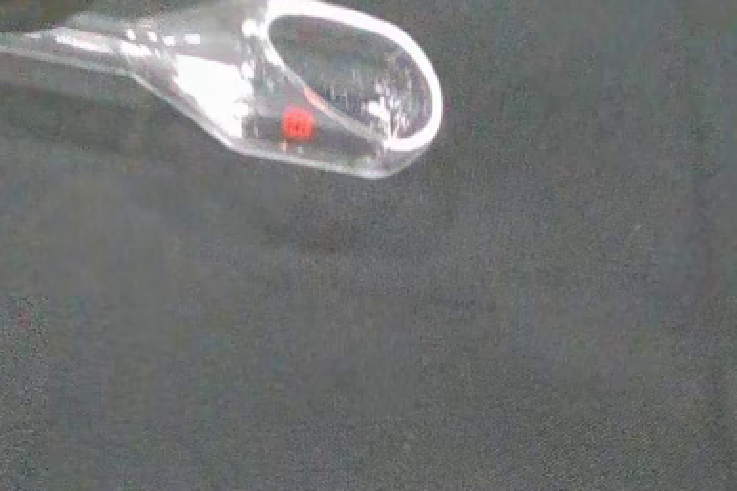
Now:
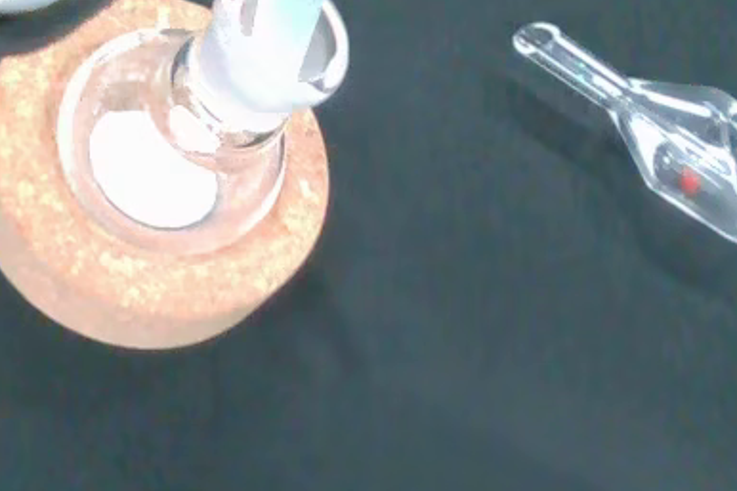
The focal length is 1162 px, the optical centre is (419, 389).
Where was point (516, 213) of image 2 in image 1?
[42, 242]
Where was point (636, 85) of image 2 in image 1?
[162, 29]
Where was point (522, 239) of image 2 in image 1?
[58, 273]
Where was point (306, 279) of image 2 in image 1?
out of view
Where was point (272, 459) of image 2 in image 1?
out of view
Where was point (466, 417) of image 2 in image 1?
out of view
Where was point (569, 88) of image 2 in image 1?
[90, 65]
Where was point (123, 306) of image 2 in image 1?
out of view
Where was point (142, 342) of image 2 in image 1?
out of view
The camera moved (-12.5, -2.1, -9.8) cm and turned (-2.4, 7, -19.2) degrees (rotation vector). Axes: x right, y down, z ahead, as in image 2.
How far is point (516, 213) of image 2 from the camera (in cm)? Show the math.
Same point in image 1: (42, 242)
Lens distortion: small
Without the rotation = (42, 242) rotated by (2.4, -7, 19.2) degrees = (-40, 38)
Disparity in x = -40 - 516 = -556 px
Pixels from centre = -40 - 419 = -459 px
Depth = (focal length * move right - pixels from centre * move ahead) / disparity = (1162 * (-12.5) - (-459) * (-9.8)) / (-556) = (-14525 - 4498.2) / (-556) = -19023.2 / (-556) = 34.2 cm
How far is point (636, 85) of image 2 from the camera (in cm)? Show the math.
Same point in image 1: (162, 29)
Lens distortion: small
Without the rotation = (162, 29) rotated by (2.4, -7, 19.2) degrees = (155, -128)
Disparity in x = 155 - 636 = -481 px
Pixels from centre = 155 - 419 = -264 px
Depth = (focal length * move right - pixels from centre * move ahead) / disparity = (1162 * (-12.5) - (-264) * (-9.8)) / (-481) = (-14525 - 2587.2) / (-481) = -17112.2 / (-481) = 35.6 cm
